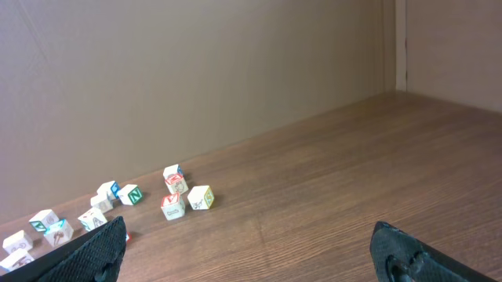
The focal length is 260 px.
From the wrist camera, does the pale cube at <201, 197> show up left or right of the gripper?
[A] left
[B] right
[A]
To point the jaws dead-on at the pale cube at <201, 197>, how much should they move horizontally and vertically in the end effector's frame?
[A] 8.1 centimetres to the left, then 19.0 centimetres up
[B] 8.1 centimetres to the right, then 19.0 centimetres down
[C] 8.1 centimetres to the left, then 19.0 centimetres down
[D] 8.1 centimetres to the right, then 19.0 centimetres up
[C]
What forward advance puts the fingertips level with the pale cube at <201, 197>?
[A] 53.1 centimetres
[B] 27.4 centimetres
[B]
